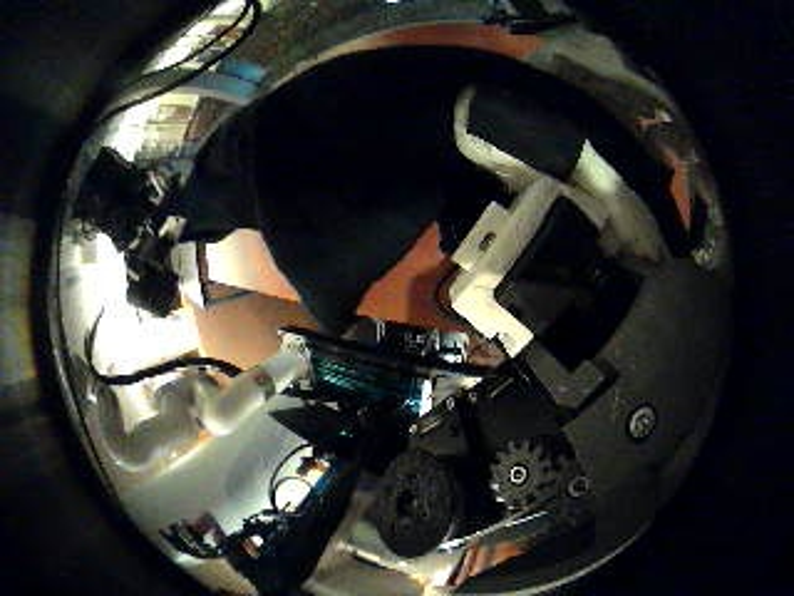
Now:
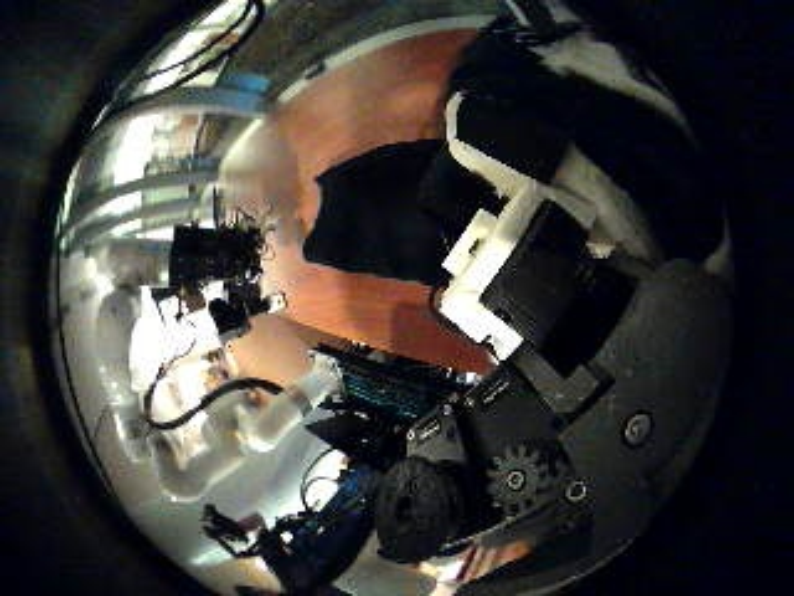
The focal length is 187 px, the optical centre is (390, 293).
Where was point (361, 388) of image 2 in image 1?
[330, 371]
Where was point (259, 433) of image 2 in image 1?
[216, 414]
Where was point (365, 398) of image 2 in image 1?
[336, 383]
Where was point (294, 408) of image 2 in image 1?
[255, 390]
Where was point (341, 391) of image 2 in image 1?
[309, 375]
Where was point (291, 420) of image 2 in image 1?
[253, 403]
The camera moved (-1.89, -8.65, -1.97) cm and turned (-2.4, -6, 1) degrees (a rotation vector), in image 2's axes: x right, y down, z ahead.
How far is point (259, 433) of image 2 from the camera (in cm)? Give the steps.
Match in image 1: (216, 414)
Lens distortion: too large to triangulate
Depth ≈ 32.1 cm
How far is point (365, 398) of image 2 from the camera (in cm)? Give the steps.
Match in image 1: (336, 383)
Lens distortion: too large to triangulate
Depth ≈ 52.5 cm
